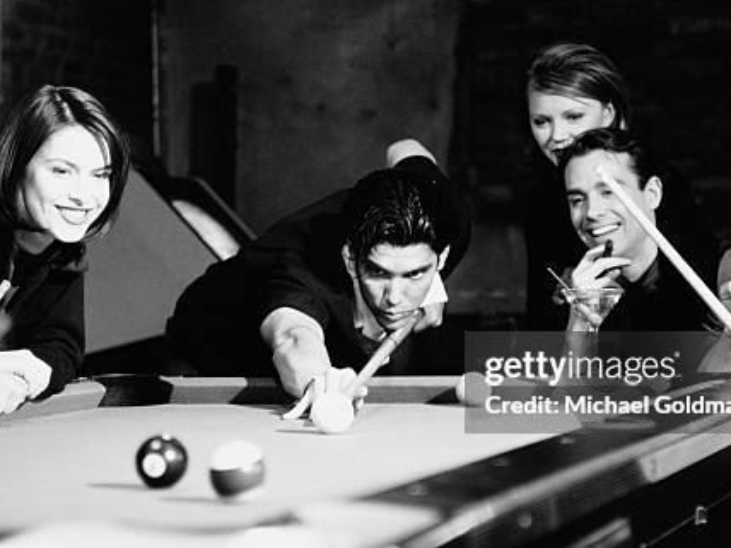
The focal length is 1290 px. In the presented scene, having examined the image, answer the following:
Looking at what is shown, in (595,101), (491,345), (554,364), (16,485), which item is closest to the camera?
(16,485)

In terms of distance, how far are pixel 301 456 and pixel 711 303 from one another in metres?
0.76

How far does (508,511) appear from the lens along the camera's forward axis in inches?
48.5

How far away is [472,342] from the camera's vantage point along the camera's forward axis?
4.98 metres

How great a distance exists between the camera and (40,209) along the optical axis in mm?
2443

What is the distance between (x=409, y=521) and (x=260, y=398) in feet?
4.02

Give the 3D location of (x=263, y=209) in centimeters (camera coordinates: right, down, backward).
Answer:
(-43, -28, -547)

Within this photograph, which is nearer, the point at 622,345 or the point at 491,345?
the point at 622,345

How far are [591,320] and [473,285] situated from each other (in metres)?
2.61

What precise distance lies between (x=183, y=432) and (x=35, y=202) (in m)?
0.75

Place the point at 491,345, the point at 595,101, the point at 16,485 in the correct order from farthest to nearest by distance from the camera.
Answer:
the point at 491,345 > the point at 595,101 > the point at 16,485

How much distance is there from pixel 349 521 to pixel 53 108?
1.59 metres

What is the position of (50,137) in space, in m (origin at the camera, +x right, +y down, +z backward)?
(-0.60, -0.26, -2.47)

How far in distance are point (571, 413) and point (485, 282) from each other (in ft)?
10.5

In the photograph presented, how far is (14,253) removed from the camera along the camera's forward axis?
2495 mm

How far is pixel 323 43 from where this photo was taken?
17.8 ft

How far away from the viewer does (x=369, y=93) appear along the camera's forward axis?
5.34 meters

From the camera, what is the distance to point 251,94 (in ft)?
18.1

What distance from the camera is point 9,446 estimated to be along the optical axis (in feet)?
5.73

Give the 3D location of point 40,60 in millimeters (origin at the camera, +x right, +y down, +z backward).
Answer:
(-1258, -826, -4979)

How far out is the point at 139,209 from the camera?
182 inches

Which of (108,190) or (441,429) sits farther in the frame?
(108,190)

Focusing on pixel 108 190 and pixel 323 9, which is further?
pixel 323 9
